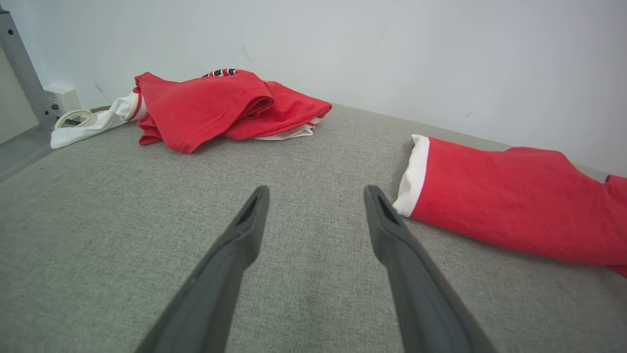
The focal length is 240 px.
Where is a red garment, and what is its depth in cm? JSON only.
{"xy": [236, 106], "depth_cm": 23.5}
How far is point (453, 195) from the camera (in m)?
0.196
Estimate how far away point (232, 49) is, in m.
0.570
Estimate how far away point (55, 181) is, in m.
0.197
